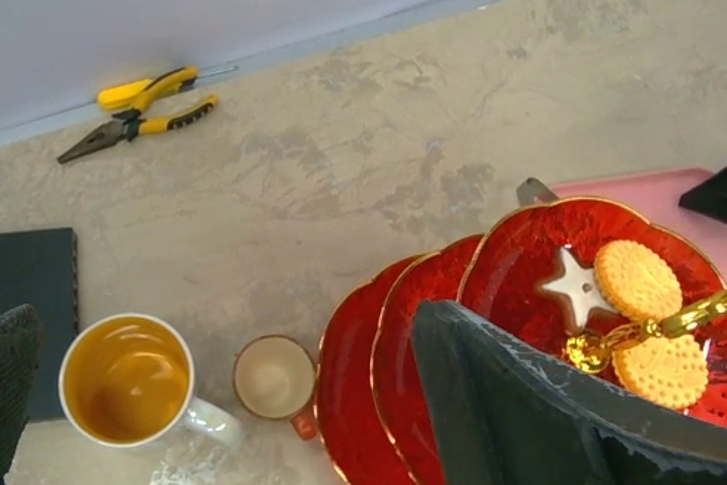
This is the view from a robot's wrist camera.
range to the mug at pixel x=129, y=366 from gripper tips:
36 centimeters
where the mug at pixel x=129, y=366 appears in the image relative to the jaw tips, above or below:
below
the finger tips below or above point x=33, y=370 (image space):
above
